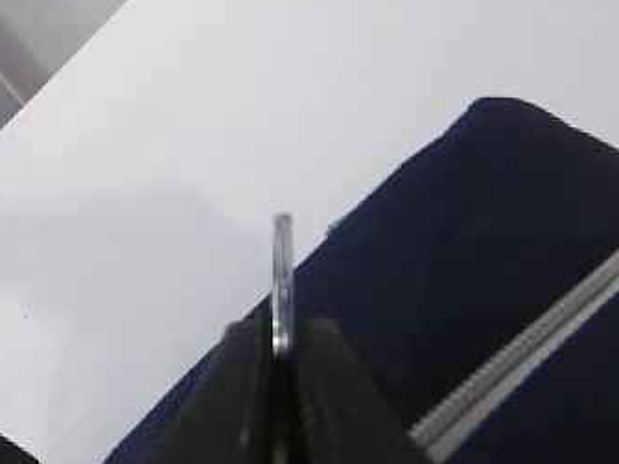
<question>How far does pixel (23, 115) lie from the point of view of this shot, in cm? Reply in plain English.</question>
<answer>That's 77.3 cm.</answer>
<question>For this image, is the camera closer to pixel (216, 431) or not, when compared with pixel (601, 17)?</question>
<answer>Yes</answer>
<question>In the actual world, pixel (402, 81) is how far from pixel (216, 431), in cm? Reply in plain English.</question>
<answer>That's roughly 52.7 cm.</answer>
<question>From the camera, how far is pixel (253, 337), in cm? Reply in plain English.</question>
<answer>10.8 cm from the camera.</answer>
